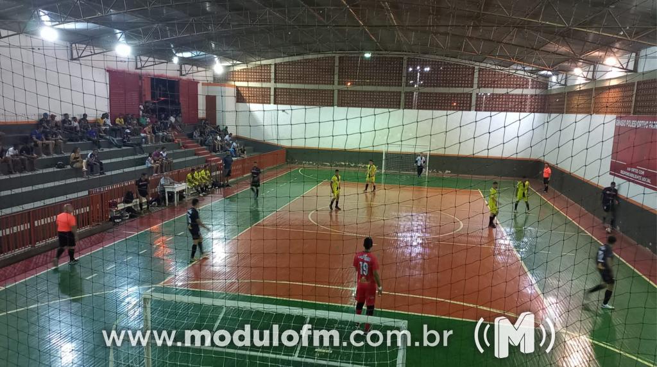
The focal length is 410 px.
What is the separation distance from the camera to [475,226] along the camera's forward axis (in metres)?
13.6

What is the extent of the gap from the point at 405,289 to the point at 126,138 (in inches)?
586

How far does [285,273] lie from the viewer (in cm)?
920

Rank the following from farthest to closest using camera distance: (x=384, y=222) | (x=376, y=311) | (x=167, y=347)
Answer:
(x=384, y=222)
(x=376, y=311)
(x=167, y=347)

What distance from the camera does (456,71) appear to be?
79.9 feet

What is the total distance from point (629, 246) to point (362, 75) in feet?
57.3

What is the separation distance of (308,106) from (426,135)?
8025 mm

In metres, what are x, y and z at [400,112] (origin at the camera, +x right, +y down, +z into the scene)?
(4.43, -4.39, 25.67)

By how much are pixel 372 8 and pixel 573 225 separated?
10222mm

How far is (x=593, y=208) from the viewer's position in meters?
15.2

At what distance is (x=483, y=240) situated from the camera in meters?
12.1

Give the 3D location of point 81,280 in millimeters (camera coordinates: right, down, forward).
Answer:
(-5115, 2002, 8602)

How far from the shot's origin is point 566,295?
8.41 m

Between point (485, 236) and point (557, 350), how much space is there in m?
6.33

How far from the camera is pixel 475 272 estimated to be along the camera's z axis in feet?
31.3

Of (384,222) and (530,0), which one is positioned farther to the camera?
(384,222)

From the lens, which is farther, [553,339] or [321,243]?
[321,243]

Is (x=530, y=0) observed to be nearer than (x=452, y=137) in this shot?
Yes

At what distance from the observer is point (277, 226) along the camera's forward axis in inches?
513

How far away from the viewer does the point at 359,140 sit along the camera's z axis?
2592cm

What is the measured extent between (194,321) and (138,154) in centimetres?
1333

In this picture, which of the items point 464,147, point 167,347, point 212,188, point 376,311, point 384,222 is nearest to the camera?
point 167,347

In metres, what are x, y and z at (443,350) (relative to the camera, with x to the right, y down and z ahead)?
(1.74, 2.54, 6.30)
